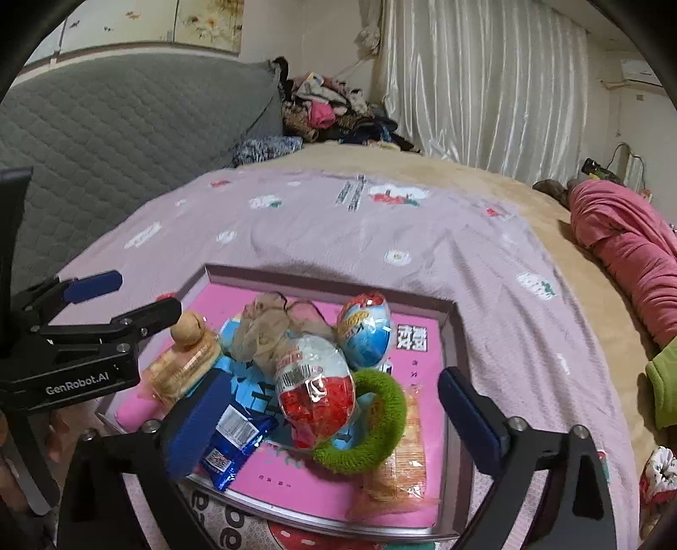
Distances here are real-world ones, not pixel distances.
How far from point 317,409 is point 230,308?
7.37 inches

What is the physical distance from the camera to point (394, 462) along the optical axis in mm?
140

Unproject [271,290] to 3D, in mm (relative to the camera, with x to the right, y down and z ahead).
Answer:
(-76, -7, 302)

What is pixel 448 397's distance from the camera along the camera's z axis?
0.10 meters

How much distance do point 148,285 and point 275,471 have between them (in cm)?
30.8

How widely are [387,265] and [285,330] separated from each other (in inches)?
7.30

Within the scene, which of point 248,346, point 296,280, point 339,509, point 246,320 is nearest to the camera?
point 339,509

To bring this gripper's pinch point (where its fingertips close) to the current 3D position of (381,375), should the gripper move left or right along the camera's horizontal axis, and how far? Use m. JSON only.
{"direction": "right", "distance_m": 0.029}

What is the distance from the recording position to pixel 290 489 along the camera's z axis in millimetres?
146

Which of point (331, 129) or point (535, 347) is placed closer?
point (535, 347)

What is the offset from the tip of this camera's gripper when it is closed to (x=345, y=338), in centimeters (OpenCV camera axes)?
(0.6, -0.1, 8.4)

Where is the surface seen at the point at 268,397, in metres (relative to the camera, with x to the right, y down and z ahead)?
(-0.057, 0.087, 0.205)

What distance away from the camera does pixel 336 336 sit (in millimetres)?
229

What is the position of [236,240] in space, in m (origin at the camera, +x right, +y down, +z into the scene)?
(-0.159, -0.089, 0.387)

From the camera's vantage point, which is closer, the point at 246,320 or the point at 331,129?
the point at 246,320

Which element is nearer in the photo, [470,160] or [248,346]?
[248,346]

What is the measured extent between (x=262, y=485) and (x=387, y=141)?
2004mm

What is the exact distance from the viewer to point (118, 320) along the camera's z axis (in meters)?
0.10

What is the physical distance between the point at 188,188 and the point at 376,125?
1400mm

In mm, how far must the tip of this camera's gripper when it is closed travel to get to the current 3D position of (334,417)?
39

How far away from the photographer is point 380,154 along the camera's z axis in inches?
43.96

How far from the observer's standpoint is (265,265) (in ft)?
1.09

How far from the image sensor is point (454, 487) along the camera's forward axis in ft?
0.44

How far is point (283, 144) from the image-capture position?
105.9cm

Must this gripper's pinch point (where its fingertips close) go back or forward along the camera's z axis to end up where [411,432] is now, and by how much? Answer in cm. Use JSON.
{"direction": "forward", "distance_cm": 3.0}

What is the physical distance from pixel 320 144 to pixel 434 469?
5.009 ft

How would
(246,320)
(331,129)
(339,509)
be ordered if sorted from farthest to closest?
(331,129), (246,320), (339,509)
